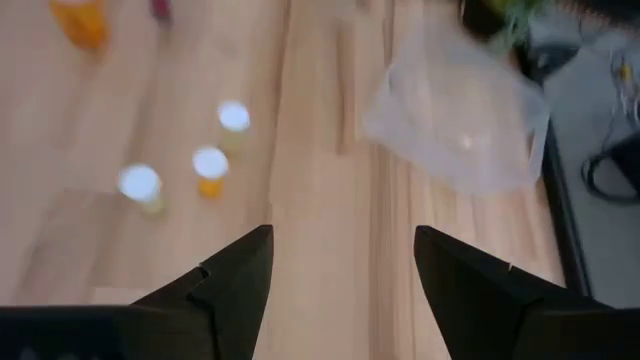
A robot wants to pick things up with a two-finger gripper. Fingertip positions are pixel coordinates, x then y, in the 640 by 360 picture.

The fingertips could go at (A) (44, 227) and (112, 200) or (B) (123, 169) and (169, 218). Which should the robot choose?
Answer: B

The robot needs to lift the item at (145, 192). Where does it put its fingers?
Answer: [[117, 207], [173, 180]]

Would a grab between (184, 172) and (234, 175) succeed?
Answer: Yes

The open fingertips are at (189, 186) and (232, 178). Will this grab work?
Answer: Yes

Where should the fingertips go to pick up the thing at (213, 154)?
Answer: [[182, 174], [235, 176]]

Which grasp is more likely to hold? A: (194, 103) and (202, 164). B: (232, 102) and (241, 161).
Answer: B

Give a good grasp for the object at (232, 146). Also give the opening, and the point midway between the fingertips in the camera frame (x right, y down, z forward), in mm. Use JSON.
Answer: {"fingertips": [[207, 126], [257, 135]], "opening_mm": 47, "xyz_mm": [-80, -48, 312]}

